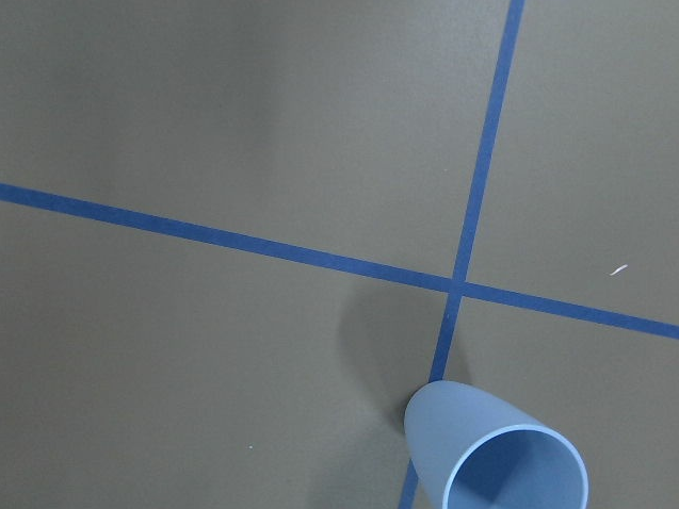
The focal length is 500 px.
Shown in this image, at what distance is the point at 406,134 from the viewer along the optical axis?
327 millimetres

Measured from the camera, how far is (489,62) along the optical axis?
1.089ft

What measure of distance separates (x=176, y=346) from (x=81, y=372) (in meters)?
0.059

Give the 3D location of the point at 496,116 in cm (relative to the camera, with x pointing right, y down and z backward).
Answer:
(10.6, -9.3, -33.6)

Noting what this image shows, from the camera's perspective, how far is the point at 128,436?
314mm

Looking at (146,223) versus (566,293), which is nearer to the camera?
(146,223)

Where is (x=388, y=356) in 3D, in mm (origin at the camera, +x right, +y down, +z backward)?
(33, 69, -337)

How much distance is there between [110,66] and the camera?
29.5 centimetres

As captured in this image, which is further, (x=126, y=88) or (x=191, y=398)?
(x=191, y=398)

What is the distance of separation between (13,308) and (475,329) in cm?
29.6

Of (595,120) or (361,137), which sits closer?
(361,137)

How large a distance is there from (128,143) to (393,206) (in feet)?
0.558

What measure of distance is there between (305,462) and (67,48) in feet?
0.980

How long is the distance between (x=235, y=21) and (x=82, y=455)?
0.940 feet

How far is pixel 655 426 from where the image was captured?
37.6cm

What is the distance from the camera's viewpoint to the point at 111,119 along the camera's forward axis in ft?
0.977

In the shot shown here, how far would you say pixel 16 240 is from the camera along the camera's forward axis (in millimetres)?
295

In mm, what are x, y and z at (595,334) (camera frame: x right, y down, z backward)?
(187, 59, -362)

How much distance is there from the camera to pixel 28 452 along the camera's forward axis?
30.5 centimetres

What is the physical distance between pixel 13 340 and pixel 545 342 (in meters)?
0.350

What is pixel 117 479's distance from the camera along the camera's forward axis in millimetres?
315
